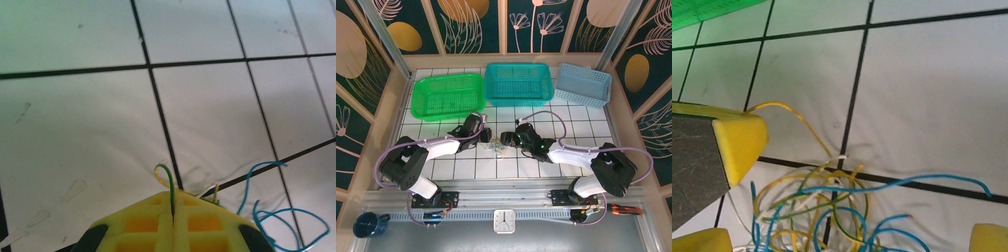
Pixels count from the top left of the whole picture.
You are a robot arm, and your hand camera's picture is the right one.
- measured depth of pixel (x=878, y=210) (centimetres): 18.0
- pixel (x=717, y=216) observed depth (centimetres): 24.7
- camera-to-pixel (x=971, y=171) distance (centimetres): 16.1
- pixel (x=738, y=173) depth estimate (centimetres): 15.6
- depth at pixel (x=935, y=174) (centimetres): 16.9
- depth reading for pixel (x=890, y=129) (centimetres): 19.0
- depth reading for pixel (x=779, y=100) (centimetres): 24.3
